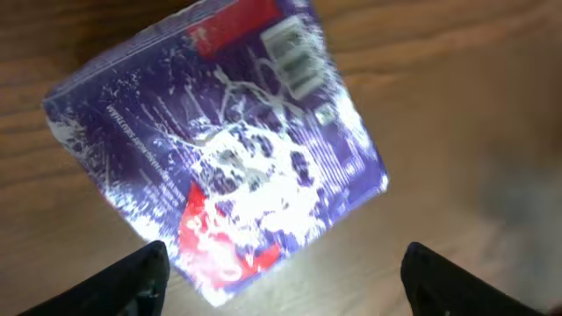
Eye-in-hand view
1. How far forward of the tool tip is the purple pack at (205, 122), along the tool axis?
Around 3.7 cm
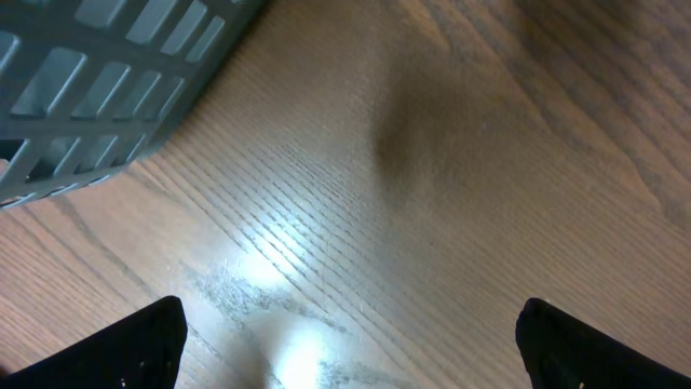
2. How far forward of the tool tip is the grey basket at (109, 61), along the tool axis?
Around 6.2 cm
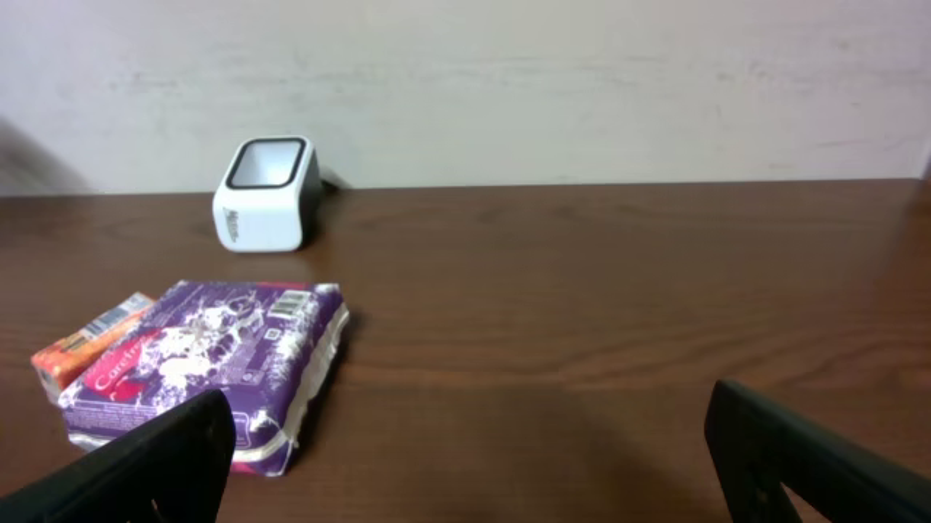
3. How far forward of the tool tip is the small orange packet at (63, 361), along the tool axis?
Around 15.9 cm
